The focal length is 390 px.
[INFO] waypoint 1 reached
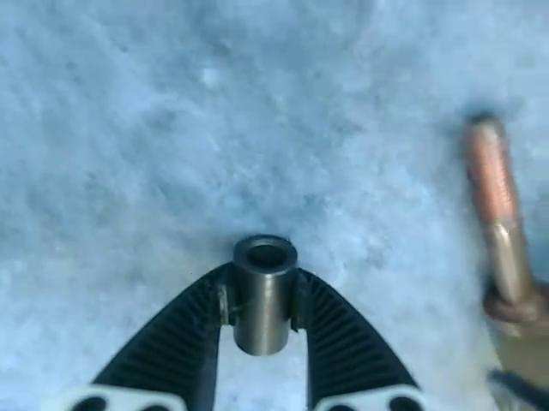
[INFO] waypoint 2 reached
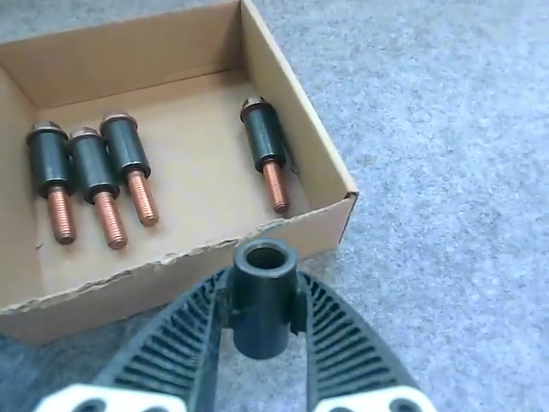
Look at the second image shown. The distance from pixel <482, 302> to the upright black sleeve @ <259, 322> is 129 millimetres.
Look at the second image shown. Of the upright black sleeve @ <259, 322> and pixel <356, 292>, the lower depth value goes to the upright black sleeve @ <259, 322>.
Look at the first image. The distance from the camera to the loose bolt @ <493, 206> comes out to 98 millimetres.
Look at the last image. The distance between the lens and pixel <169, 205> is 213 millimetres.
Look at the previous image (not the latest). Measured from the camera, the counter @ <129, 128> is 95 millimetres away.
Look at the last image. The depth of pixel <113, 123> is 219 millimetres.
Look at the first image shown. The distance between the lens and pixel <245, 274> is 106 millimetres.
